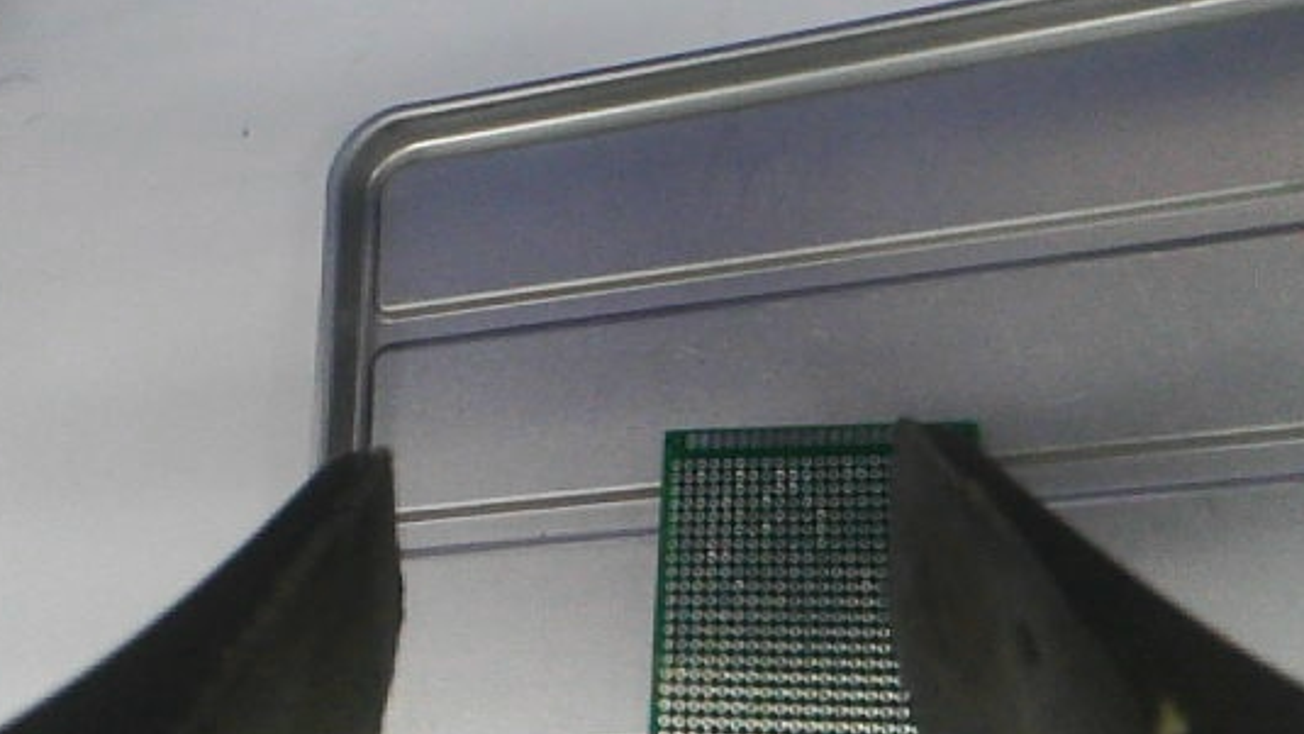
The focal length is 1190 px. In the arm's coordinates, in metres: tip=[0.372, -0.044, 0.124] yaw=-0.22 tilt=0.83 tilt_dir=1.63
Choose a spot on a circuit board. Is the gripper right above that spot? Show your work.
Circuit board: at (793, 623)
Spot straight below the gripper: (821, 626)
Error right in the image ≈ -0.004 m
Error up in the image ≈ 0.001 m
Image right, in the arm's axes = (cos(yaw), sin(yaw)) = (cos(-0.22), sin(-0.22)) = (0.976, -0.218)
Image up, in the arm's axes = (-sin(yaw), cos(yaw)) = (0.218, 0.976)
Move = error right × image right + error up × image up = -0.004 × (0.976, -0.218) + 0.001 × (0.218, 0.976) = (-0.004, 0.002) m
New position = tip + move = (0.372, -0.044) + (-0.004, 0.002) = (0.368, -0.042) m
Distance to move = √((-0.004)² + 0.002²) = 0.004 m
Lined up (within 0.02 m)? 0.004 < 0.02, so yes
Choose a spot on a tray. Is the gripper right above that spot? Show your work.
Tray: at (578, 169)
Spot straight below the gripper: (821, 626)
Error right in the image ≈ -0.044 m
Error up in the image ≈ 0.098 m
Image right, in the arm's axes = (cos(yaw), sin(yaw)) = (cos(-0.22), sin(-0.22)) = (0.976, -0.218)
Image up, in the arm's axes = (-sin(yaw), cos(yaw)) = (0.218, 0.976)
Move = error right × image right + error up × image up = -0.044 × (0.976, -0.218) + 0.098 × (0.218, 0.976) = (-0.022, 0.105) m
New position = tip + move = (0.372, -0.044) + (-0.022, 0.105) = (0.350, 0.061) m
Distance to move = √((-0.022)² + 0.105²) = 0.107 m
Lined up (within 0.02 m)? 0.107 ≥ 0.02, so no
